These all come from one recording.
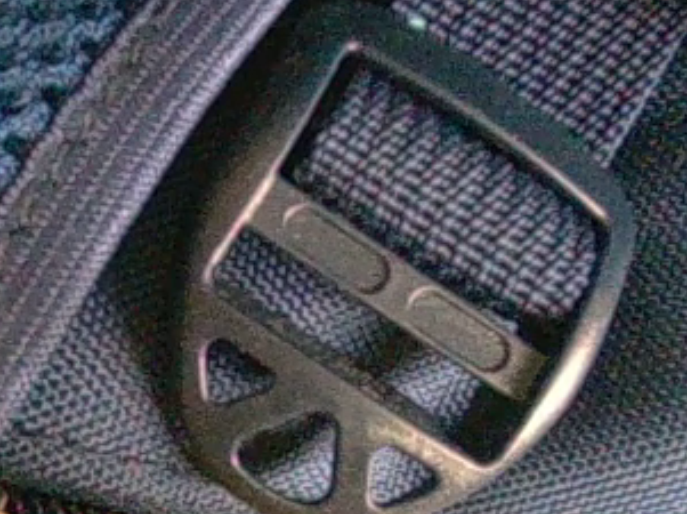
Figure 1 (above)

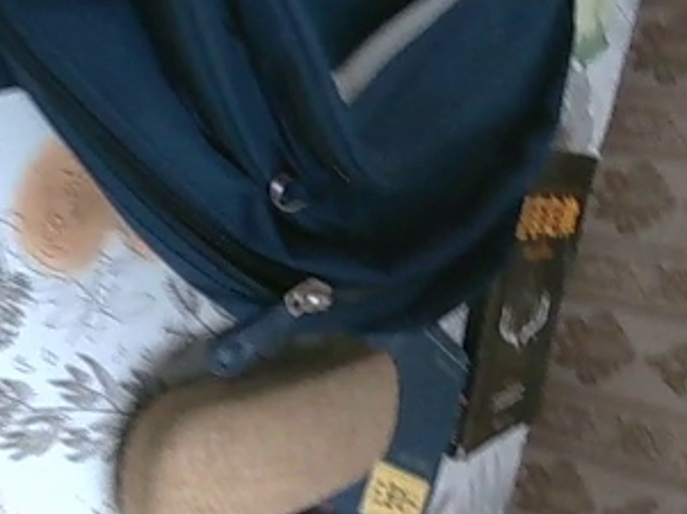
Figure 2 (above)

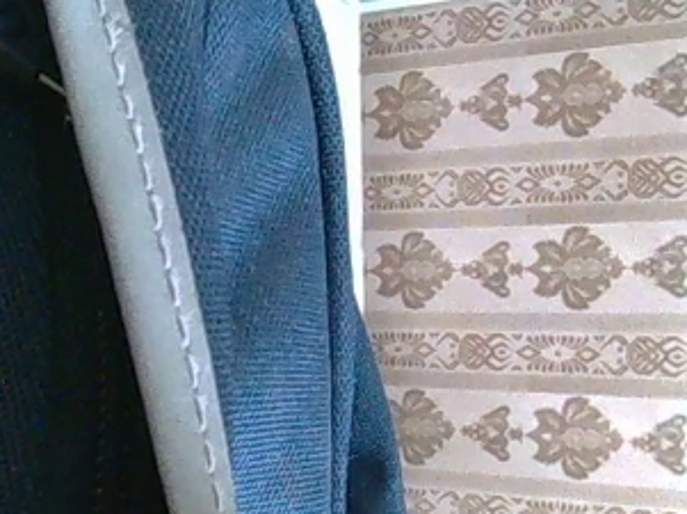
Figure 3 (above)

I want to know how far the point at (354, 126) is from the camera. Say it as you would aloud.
seventy-four centimetres

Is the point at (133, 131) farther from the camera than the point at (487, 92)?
no

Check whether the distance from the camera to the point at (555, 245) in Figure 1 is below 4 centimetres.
no

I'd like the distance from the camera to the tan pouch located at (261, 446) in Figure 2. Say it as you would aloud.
thirty-two centimetres

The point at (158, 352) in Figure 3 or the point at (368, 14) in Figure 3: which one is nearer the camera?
the point at (158, 352) in Figure 3

